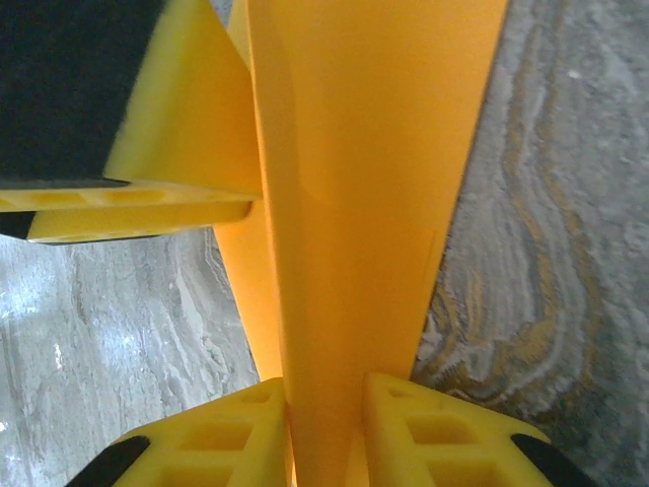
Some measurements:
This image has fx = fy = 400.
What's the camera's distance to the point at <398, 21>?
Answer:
0.093 m
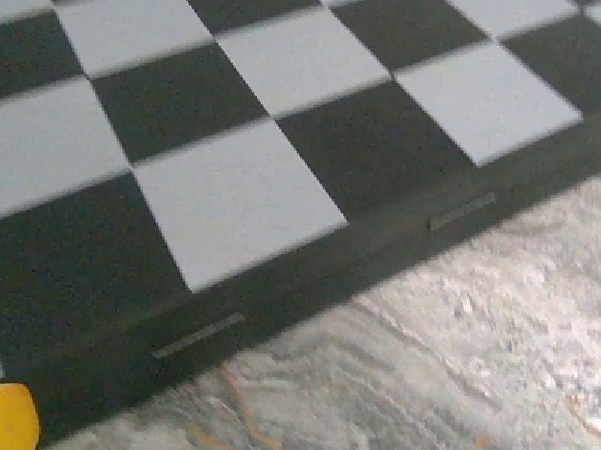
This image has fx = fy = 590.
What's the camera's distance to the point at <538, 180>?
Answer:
0.179 m
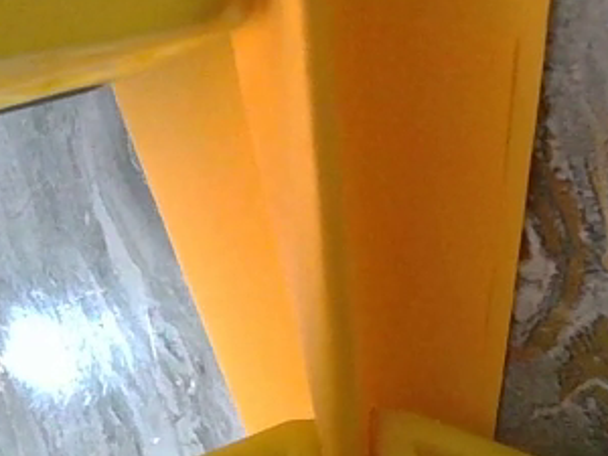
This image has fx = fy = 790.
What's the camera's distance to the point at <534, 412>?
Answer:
0.084 m
